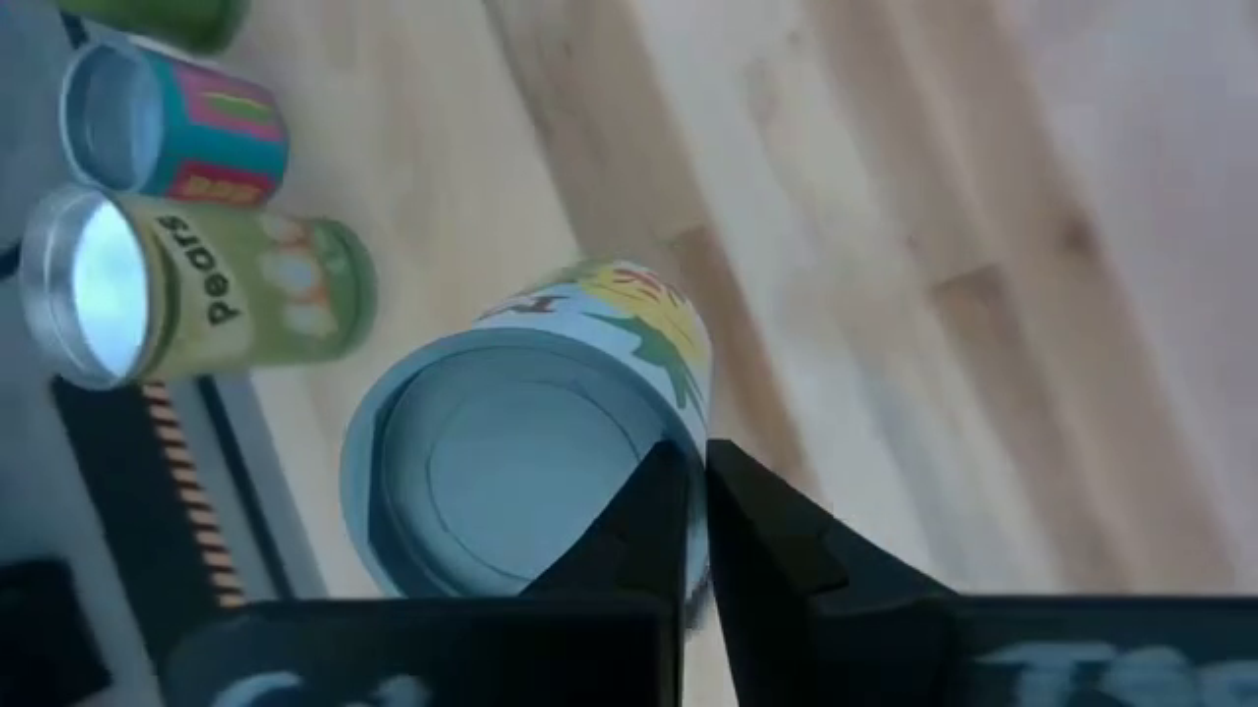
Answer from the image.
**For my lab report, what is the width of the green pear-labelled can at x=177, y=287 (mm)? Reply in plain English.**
About 63 mm across.

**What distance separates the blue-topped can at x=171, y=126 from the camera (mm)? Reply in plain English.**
Estimated at 254 mm.

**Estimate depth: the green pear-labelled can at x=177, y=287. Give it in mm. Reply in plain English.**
About 208 mm from the camera.

